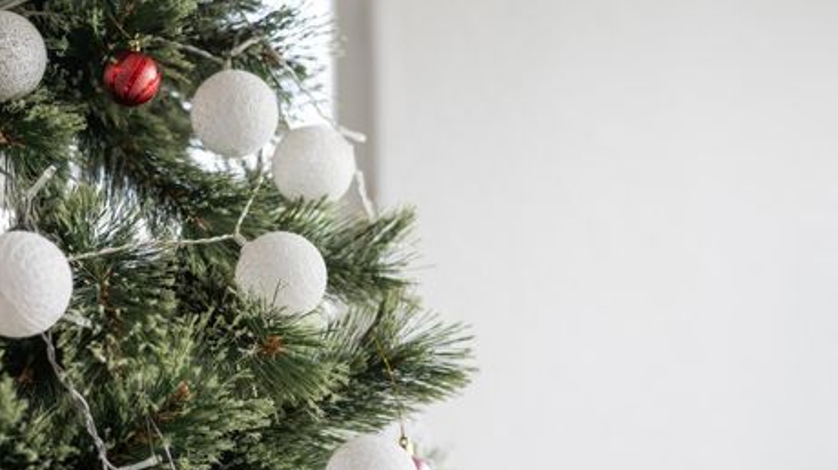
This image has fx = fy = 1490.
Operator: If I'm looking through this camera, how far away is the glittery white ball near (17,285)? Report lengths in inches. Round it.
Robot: 34 inches
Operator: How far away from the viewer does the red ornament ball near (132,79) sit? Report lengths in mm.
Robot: 1018 millimeters
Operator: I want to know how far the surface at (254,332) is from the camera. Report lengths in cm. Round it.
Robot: 100 centimeters
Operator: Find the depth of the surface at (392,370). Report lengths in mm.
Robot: 1109 millimeters
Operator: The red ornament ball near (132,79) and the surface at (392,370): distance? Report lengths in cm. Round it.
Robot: 29 centimeters
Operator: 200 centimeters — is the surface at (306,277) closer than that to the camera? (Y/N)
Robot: Y
